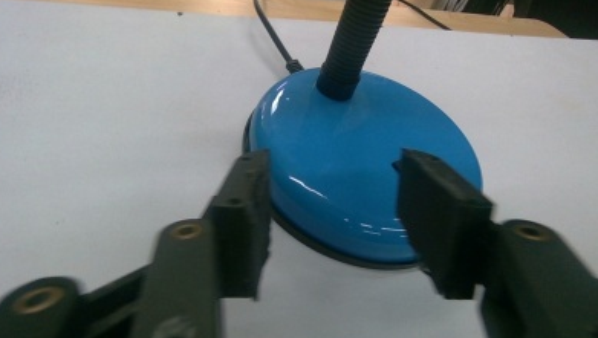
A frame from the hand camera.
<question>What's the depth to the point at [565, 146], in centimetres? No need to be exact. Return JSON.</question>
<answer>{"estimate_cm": 28}</answer>
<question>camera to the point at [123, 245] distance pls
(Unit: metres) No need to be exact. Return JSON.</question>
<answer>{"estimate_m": 0.14}</answer>
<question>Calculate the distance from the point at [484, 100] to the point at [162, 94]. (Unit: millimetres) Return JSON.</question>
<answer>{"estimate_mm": 267}</answer>
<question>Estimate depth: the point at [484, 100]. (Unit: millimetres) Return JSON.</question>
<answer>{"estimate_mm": 296}</answer>
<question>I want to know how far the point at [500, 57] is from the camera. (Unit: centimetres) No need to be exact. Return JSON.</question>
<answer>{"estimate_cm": 37}</answer>
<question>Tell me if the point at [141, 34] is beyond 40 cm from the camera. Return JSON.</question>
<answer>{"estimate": false}</answer>
